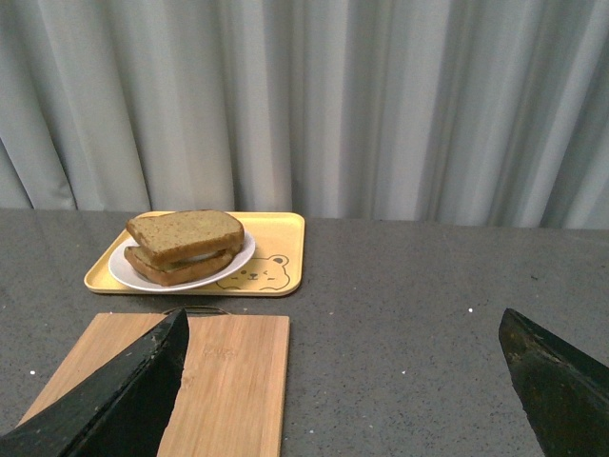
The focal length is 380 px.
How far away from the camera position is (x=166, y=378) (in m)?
0.09

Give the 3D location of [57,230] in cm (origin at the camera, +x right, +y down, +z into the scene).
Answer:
(-45.2, -0.4, 68.7)

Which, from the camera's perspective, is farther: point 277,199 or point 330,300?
point 277,199

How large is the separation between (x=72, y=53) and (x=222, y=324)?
474mm

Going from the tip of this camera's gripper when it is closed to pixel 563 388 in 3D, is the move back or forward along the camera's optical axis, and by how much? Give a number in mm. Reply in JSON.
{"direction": "back", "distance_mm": 23}

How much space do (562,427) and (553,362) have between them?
0.01 meters

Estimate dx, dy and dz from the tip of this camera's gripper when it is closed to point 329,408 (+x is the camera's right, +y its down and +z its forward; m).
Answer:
(0.016, 0.151, 0.273)

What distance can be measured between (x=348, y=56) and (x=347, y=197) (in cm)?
24.8

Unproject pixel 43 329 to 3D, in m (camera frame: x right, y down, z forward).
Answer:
(-0.327, 0.121, 0.469)

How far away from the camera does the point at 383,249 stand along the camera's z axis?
0.63 meters

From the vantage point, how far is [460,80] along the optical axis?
0.62 meters

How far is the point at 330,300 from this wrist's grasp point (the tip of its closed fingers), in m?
0.42

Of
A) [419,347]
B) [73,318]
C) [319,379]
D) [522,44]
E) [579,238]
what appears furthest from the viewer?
[579,238]

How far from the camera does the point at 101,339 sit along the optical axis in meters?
0.44

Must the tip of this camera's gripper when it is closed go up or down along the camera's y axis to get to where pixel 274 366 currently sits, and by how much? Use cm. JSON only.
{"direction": "down", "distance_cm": 11.5}

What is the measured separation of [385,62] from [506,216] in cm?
37.1

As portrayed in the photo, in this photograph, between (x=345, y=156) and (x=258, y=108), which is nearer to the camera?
(x=258, y=108)

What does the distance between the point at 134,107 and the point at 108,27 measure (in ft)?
0.41

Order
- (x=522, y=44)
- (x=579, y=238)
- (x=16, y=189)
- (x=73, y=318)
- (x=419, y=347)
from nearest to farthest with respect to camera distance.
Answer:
(x=419, y=347) → (x=73, y=318) → (x=522, y=44) → (x=579, y=238) → (x=16, y=189)

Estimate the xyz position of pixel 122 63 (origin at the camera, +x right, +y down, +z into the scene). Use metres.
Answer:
(-0.299, -0.278, 0.614)

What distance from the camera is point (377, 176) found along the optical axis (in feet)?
2.35

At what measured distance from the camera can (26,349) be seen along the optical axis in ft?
1.44

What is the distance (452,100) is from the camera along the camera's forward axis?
0.64 meters

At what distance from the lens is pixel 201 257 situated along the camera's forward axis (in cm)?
51.5

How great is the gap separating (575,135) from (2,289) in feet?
3.03

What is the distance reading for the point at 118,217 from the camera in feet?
2.38

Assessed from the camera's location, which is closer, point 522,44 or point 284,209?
point 522,44
